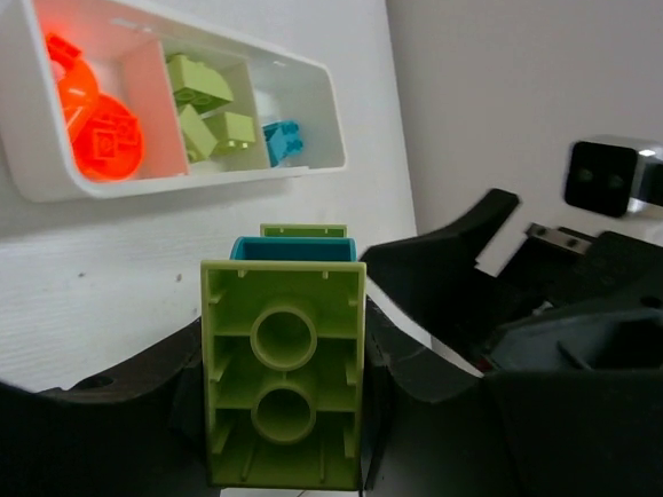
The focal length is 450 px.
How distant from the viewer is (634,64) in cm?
68.4

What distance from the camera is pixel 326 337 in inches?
3.62

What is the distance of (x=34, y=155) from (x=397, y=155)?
2.068ft

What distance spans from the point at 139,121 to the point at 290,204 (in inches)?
7.37

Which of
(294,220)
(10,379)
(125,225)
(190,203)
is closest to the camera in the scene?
(10,379)

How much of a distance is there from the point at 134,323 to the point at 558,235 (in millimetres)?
255

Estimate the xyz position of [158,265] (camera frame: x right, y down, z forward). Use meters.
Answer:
(-0.113, 0.011, 0.290)

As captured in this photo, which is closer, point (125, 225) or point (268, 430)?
point (268, 430)

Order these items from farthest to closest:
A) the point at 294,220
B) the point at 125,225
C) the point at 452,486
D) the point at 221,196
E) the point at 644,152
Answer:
1. the point at 294,220
2. the point at 221,196
3. the point at 125,225
4. the point at 644,152
5. the point at 452,486

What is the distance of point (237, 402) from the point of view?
9.3cm

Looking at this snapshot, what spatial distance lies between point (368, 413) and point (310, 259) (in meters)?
0.041

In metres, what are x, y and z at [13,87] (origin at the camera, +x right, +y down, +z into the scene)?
(-0.140, -0.071, 0.192)

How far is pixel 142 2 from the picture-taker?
225 mm

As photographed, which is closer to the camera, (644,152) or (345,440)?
(345,440)

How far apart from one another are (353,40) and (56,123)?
547 millimetres

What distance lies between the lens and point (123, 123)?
0.249 meters

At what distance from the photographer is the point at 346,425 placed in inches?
3.83

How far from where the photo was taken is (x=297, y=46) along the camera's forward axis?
49.2 centimetres

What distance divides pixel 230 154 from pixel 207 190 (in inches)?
1.35

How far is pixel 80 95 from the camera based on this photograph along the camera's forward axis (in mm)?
224

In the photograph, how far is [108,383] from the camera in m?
0.071

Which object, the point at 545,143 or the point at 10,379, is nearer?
the point at 10,379

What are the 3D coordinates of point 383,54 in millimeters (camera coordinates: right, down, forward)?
(87, -329, 760)
